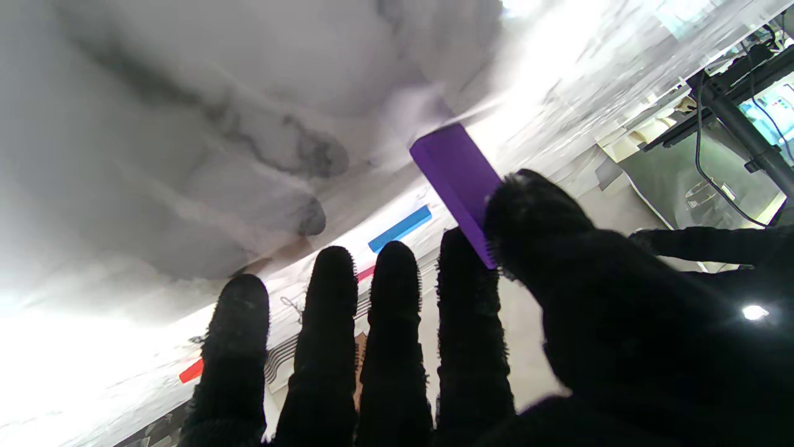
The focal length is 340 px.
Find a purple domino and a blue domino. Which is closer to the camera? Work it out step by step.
Purple domino: at (450, 160), depth ≈ 9.3 cm
Blue domino: at (420, 216), depth ≈ 20.9 cm
Depths: 9.3 < 20.9
Closer to the camera: purple domino
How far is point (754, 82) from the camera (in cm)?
76.7
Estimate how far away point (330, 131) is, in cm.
7.1
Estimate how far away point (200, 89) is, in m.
0.04
